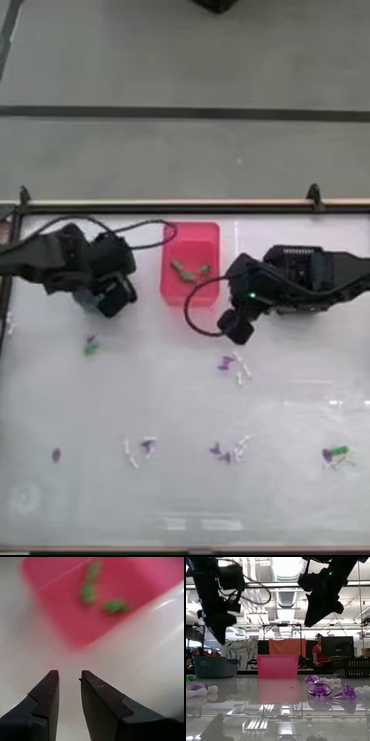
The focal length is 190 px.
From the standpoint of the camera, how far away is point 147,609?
0.970ft

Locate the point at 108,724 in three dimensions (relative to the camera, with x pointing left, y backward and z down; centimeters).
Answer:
(-0.6, -7.0, 2.7)

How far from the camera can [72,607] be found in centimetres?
27.4

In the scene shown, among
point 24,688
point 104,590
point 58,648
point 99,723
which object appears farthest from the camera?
point 104,590

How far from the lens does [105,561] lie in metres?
0.301

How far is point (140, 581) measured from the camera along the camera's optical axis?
30.3 centimetres

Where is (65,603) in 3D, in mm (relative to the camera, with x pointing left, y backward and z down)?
(38, -274, -66)

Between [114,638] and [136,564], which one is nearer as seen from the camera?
[114,638]

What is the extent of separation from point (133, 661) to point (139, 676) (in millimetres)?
21

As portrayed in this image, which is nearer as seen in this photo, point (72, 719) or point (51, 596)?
point (72, 719)

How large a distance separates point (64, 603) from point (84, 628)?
0.159 ft

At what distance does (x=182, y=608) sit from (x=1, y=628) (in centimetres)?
26.3

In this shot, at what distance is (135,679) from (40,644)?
5.26 inches

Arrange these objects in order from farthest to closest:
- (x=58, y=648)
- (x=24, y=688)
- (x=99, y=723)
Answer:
1. (x=58, y=648)
2. (x=24, y=688)
3. (x=99, y=723)

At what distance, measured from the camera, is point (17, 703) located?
22.8cm

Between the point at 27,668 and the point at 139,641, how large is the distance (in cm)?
15.8

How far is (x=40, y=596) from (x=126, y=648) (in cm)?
14.4

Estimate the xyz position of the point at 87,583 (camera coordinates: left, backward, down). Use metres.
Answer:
(0.007, -0.286, -0.098)

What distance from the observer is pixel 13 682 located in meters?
0.233

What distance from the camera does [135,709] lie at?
0.068 metres

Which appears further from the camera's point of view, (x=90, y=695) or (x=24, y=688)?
(x=24, y=688)

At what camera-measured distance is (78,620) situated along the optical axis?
0.888ft

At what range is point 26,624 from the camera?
256 mm
